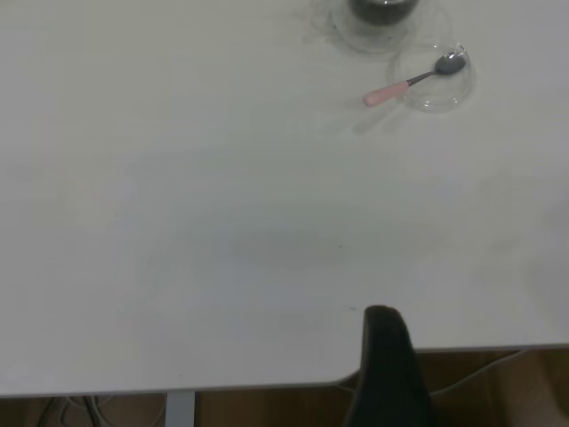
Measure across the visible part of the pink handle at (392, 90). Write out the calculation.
True size ≈ 4.9 cm
Edge pixels: (365, 102), (408, 84)
Size in the image = √((408 - 365)² + (102 - 84)²) = 47 px
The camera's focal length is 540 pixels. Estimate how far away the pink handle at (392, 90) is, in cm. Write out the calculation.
Depth = focal length × true size / size in the image = 540 × 4.9 / 47 = 56.3 cm
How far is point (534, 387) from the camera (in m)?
1.208
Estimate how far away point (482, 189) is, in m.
0.519
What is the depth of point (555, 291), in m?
0.477
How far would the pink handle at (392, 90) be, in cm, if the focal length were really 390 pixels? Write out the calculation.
Depth = focal length × true size / size in the image = 390 × 4.9 / 47 = 40.7 cm
